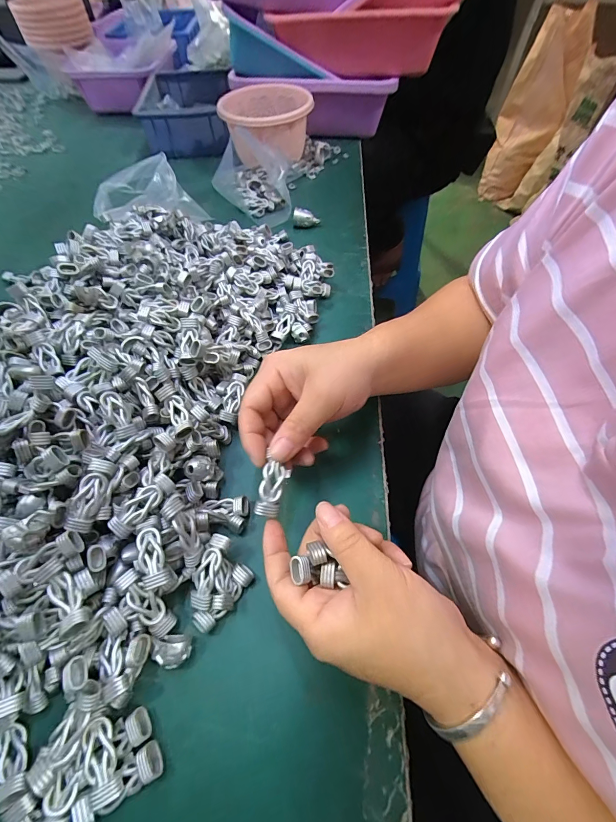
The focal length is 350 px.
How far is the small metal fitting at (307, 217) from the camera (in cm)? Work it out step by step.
Edge pixels: (292, 219), (319, 219)
Actual size ≈ 3.9 cm
Size in pixels = 319 − 292 = 27 px
Distance from the camera = focal length × actual size ÷ size in pixels = 350 × 3.9 ÷ 27 = 50.6 cm
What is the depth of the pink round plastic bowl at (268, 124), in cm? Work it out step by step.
Edge pixels: (216, 109), (313, 109)
Actual size ≈ 15.4 cm
Size in pixels = 313 − 216 = 97 px
Distance from the camera = focal length × actual size ÷ size in pixels = 350 × 15.4 ÷ 97 = 55.6 cm
